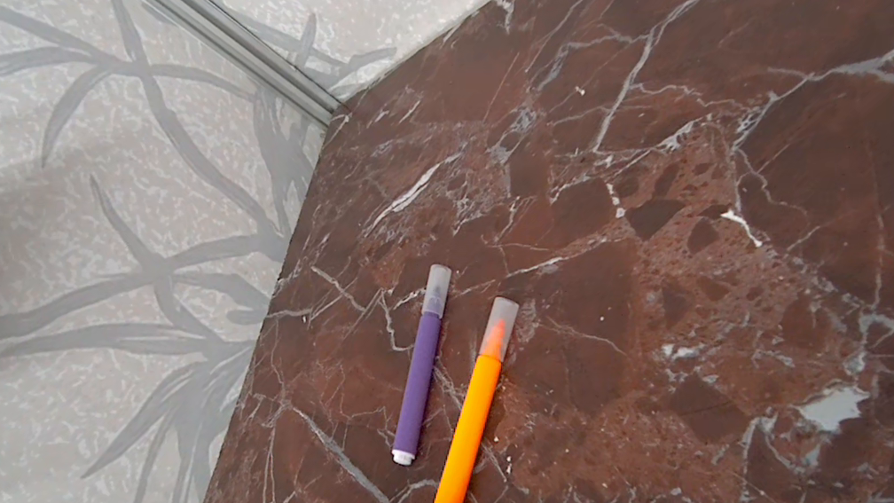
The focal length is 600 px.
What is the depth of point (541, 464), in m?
0.319
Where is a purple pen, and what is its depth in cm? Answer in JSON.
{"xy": [424, 350], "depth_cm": 41.9}
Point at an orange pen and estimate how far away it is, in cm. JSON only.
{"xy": [483, 381], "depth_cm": 36.1}
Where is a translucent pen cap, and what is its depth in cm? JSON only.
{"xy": [501, 321], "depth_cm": 37.0}
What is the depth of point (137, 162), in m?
0.688
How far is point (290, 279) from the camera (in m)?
0.676
